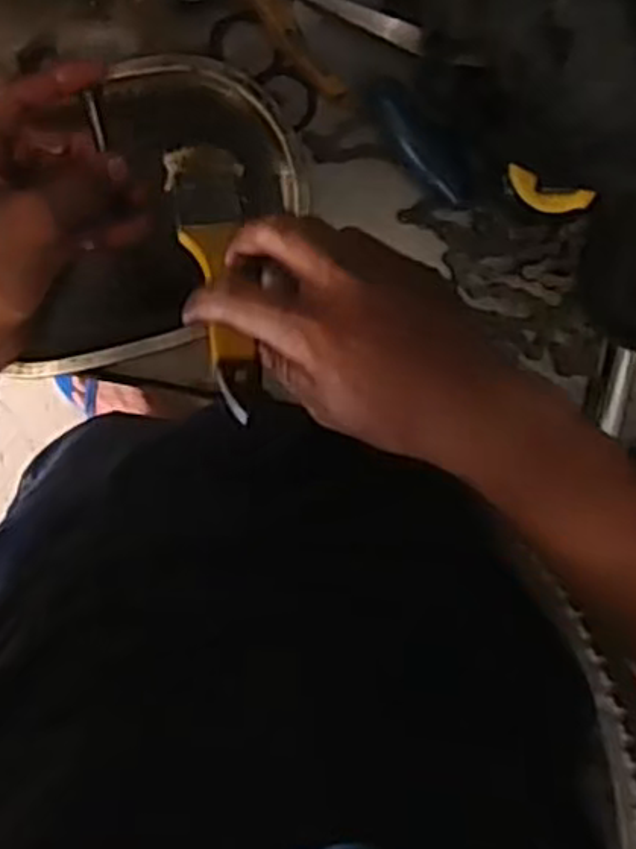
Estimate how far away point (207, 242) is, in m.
0.481
